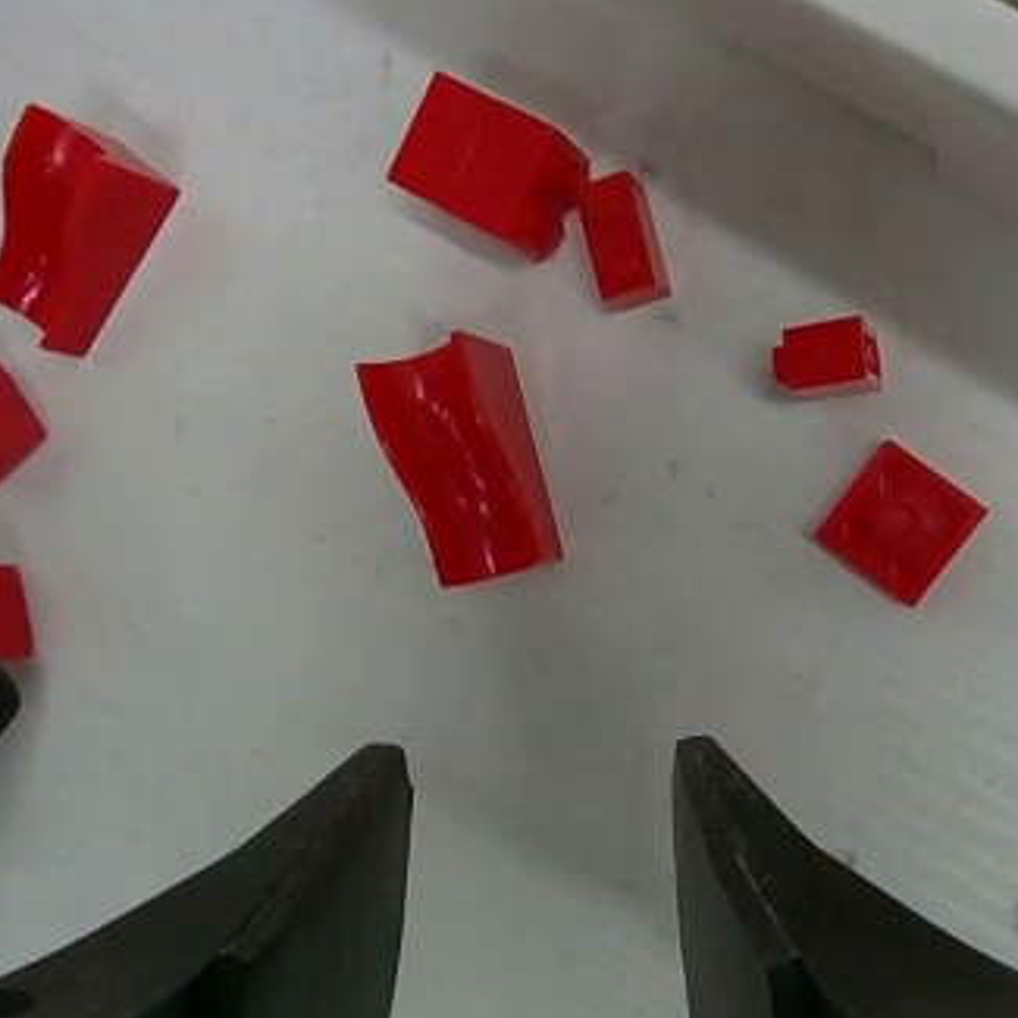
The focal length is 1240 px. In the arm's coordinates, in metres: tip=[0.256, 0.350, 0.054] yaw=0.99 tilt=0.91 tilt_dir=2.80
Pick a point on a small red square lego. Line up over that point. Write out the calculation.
Small red square lego: pixel (900, 521)
Going straight down, the gripper lands at: (608, 740)
Error right in the image ≈ 0.042 m
Error up in the image ≈ 0.030 m
Image right, in the arm's axes = (cos(yaw), sin(yaw)) = (cos(0.99), sin(0.99)) = (0.549, 0.836)
Image up, in the arm's axes = (-sin(yaw), cos(yaw)) = (-0.836, 0.549)
Move = error right × image right + error up × image up = 0.042 × (0.549, 0.836) + 0.030 × (-0.836, 0.549) = (-0.002, 0.052) m
New position = tip + move = (0.256, 0.350) + (-0.002, 0.052) = (0.254, 0.402) m
Length of the move = √((-0.002)² + 0.052²) = 0.052 m
Lined up before moving (within 0.02 m)? 0.052 ≥ 0.02, so no
